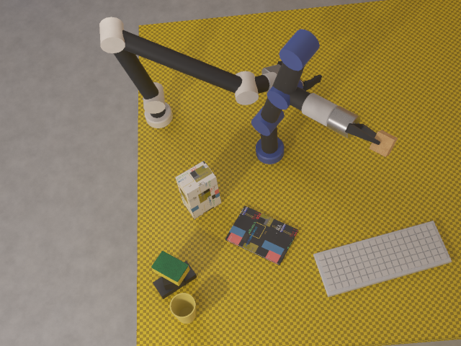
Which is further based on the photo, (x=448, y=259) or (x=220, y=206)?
(x=220, y=206)

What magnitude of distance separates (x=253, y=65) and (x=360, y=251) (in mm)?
751

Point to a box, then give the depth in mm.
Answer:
(199, 189), 2025 mm

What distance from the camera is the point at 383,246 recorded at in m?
2.03

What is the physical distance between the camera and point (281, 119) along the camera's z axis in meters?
2.07

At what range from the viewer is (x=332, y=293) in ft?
6.50

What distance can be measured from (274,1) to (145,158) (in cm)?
149.5

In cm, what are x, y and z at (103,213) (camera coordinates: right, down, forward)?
(-52.1, 16.4, 296.2)

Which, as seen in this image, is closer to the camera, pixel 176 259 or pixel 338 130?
pixel 338 130

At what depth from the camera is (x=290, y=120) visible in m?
2.29

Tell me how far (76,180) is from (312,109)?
1.50 meters

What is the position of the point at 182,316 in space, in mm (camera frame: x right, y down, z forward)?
(-132, 395, 1995)

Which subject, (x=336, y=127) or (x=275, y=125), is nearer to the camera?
(x=336, y=127)

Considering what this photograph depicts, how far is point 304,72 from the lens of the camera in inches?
93.60

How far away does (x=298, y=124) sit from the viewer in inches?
89.73

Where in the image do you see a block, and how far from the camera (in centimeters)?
[384,143], 175.3 centimeters

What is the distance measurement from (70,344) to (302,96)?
1424 mm

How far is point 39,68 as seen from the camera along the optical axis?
11.054 ft

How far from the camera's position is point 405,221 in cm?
208.4
